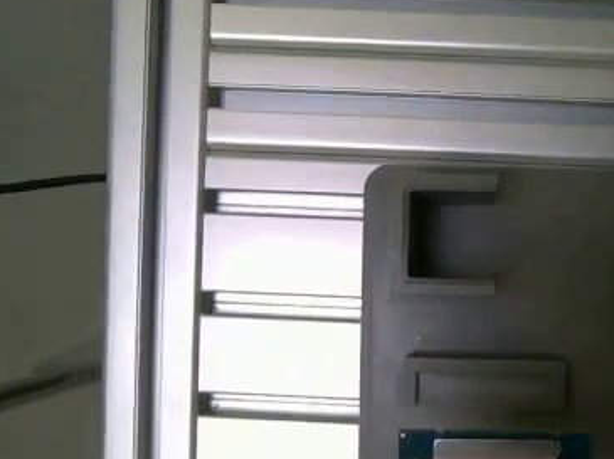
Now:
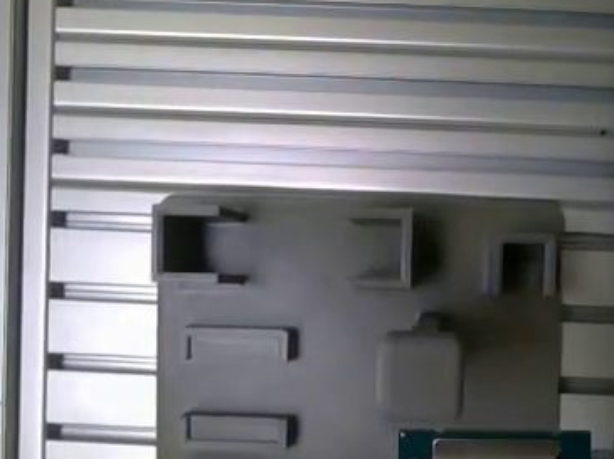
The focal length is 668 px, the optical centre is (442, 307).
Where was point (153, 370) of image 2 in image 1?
[352, 417]
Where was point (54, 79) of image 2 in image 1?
[211, 3]
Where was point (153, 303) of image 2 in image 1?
[354, 321]
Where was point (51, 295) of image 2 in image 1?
[202, 310]
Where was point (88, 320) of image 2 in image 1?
[255, 345]
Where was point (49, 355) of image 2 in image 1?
[199, 395]
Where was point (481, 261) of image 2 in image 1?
out of view
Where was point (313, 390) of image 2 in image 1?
hidden
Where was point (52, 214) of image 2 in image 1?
[205, 194]
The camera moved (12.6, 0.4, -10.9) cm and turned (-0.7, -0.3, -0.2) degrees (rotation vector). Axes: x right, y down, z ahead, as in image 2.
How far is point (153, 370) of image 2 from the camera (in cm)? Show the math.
In image 1: (352, 417)
Lens distortion: small
Without the rotation = (352, 417) rotated by (0.7, 0.3, 0.2) degrees = (355, 408)
Disparity in x = 355 - 153 = 202 px
Pixels from centre = 355 - 442 = -87 px
Depth = (focal length × move right - pixels from centre × move ahead) / disparity = (668 × 12.6 - (-87) × (-10.9)) / 202 = (8416.8 - 948.3) / 202 = 7468.5 / 202 = 37.0 cm
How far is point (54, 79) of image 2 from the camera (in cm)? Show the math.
In image 1: (211, 3)
Lens distortion: small
Without the rotation = (211, 3) rotated by (0.7, 0.3, 0.2) degrees = (215, -7)
Disparity in x = 215 - 54 = 161 px
Pixels from centre = 215 - 442 = -227 px
Depth = (focal length × move right - pixels from centre × move ahead) / disparity = (668 × 12.6 - (-227) × (-10.9)) / 161 = (8416.8 - 2474.3) / 161 = 5942.5 / 161 = 36.9 cm
